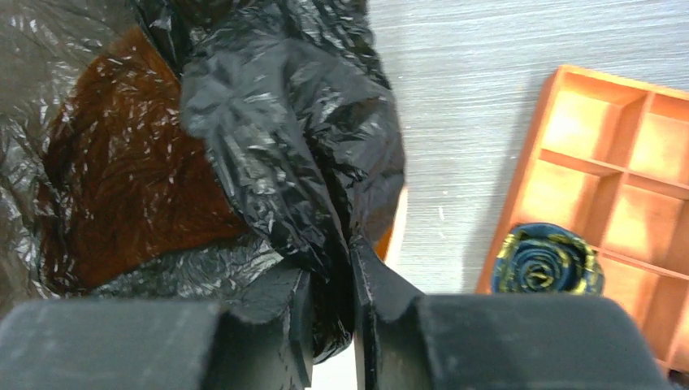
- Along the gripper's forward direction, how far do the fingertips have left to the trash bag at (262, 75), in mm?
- 23 mm.
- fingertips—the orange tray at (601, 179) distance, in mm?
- 376 mm.
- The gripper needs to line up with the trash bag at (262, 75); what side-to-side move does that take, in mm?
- 23 mm left.
